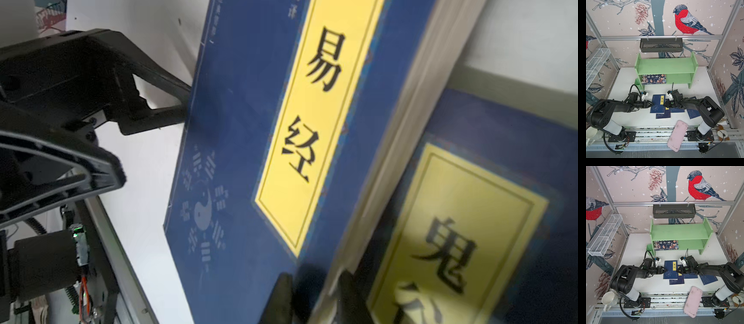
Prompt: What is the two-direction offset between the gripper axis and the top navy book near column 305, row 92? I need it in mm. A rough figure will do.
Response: Left 2 mm; up 51 mm

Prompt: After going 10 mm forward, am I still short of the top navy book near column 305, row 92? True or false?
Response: True

